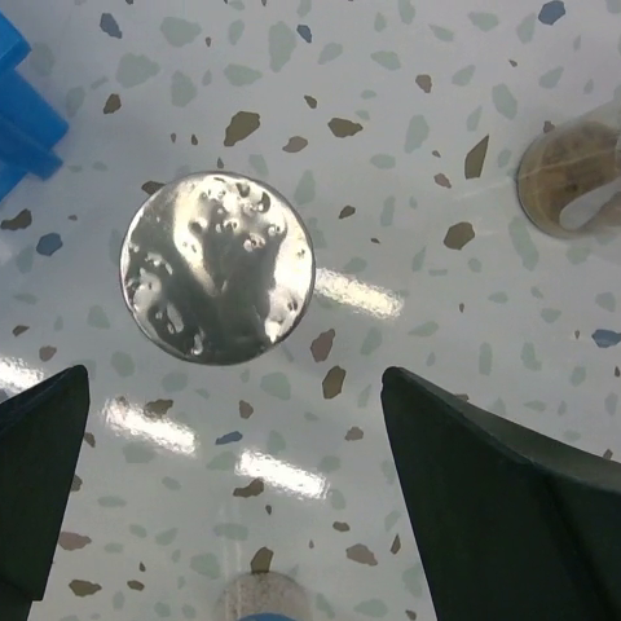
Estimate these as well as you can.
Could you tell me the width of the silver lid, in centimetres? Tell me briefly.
The silver lid has a width of 5.5 cm.
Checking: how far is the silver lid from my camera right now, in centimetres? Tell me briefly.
Seen from the camera, the silver lid lies at a depth of 14.5 cm.
